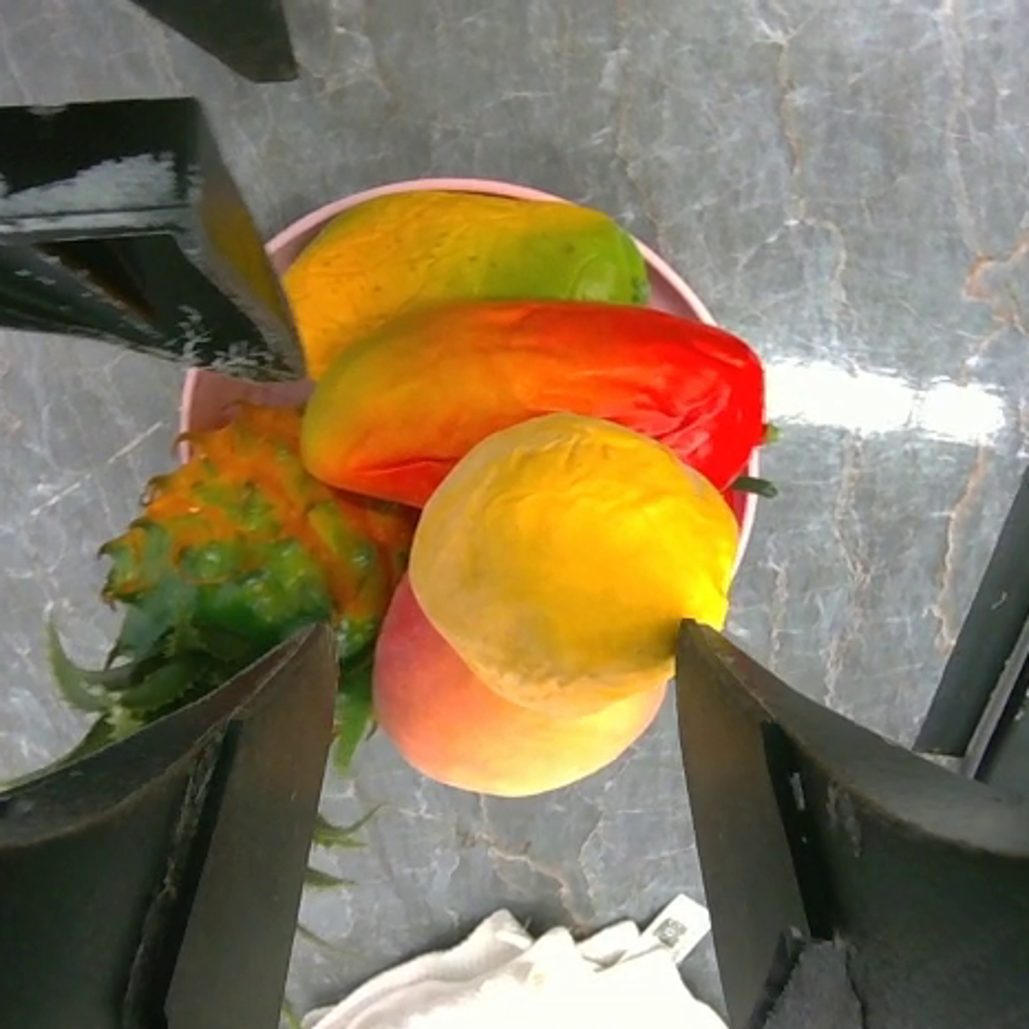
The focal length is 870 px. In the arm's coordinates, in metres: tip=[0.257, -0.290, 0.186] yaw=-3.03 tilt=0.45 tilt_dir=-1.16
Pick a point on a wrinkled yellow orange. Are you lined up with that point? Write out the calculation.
Wrinkled yellow orange: at (568, 546)
Going straight down, the gripper lands at: (506, 634)
Error right in the picture ≈ 0.010 m
Error up in the picture ≈ 0.016 m
Picture right, in the arm's axes = (cos(yaw), sin(yaw)) = (cos(-3.03), sin(-3.03)) = (-0.994, -0.111)
Picture up, in the arm's axes = (-sin(yaw), cos(yaw)) = (0.111, -0.994)
Move = error right × picture right + error up × picture up = 0.010 × (-0.994, -0.111) + 0.016 × (0.111, -0.994) = (-0.008, -0.017) m
Goal = tip + move = (0.257, -0.290) + (-0.008, -0.017) = (0.249, -0.307) m
Length of the move = √((-0.008)² + (-0.017)²) = 0.019 m
Lined up (within 0.02 m)? 0.019 < 0.02, so yes
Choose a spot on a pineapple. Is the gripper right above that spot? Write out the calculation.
Pineapple: at (244, 553)
Going straight down, the gripper lands at: (506, 634)
Error right in the picture ≈ -0.079 m
Error up in the picture ≈ -0.021 m (as if seen from straight overhead; perspective puts the point's pixel above the landing spot)
Picture right, in the arm's axes = (cos(yaw), sin(yaw)) = (cos(-3.03), sin(-3.03)) = (-0.994, -0.111)
Picture up, in the arm's axes = (-sin(yaw), cos(yaw)) = (0.111, -0.994)
Move = error right × picture right + error up × picture up = -0.079 × (-0.994, -0.111) + (-0.021) × (0.111, -0.994) = (0.076, 0.030) m
Goal = tip + move = (0.257, -0.290) + (0.076, 0.030) = (0.333, -0.260) m
Length of the move = √(0.076² + 0.030²) = 0.082 m
Lined up (within 0.02 m)? 0.082 ≥ 0.02, so no
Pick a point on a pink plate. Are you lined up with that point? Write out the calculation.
Pink plate: at (208, 396)
Going straight down, the gripper lands at: (506, 634)
Error right in the picture ≈ -0.124 m
Error up in the picture ≈ -0.005 m (as if seen from straight overhead; perspective puts the point's pixel above the landing spot)
Picture right, in the arm's axes = (cos(yaw), sin(yaw)) = (cos(-3.03), sin(-3.03)) = (-0.994, -0.111)
Picture up, in the arm's axes = (-sin(yaw), cos(yaw)) = (0.111, -0.994)
Move = error right × picture right + error up × picture up = -0.124 × (-0.994, -0.111) + (-0.005) × (0.111, -0.994) = (0.123, 0.019) m
Goal = tip + move = (0.257, -0.290) + (0.123, 0.019) = (0.380, -0.271) m
Length of the move = √(0.123² + 0.019²) = 0.124 m
Lined up (within 0.02 m)? 0.124 ≥ 0.02, so no
